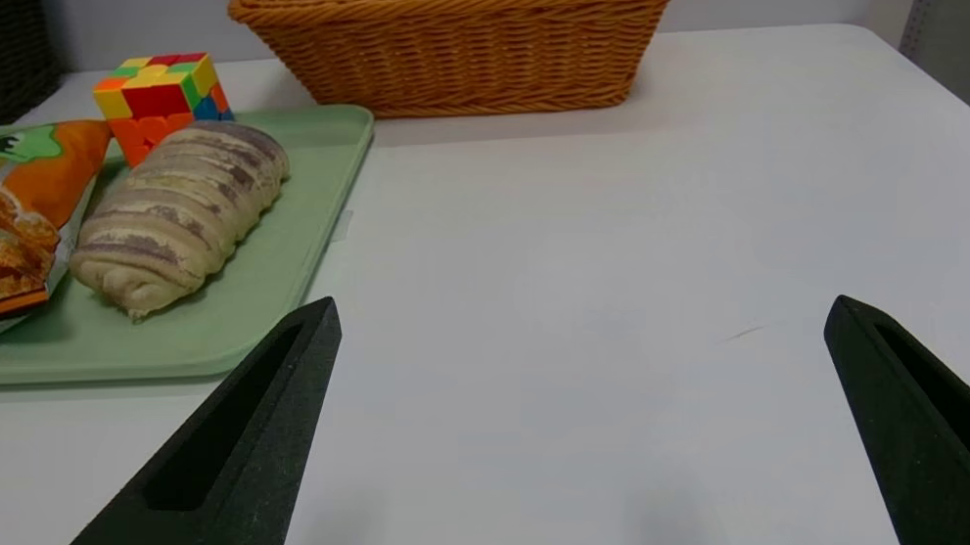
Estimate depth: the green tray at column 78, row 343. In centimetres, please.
28.9 cm
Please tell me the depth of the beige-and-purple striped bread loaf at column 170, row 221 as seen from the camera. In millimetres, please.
294 mm
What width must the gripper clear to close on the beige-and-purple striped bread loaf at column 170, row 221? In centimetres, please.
6.5 cm
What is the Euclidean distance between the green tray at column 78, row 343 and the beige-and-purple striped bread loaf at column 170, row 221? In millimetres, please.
70 mm
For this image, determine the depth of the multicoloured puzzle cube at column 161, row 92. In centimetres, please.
38.0 cm
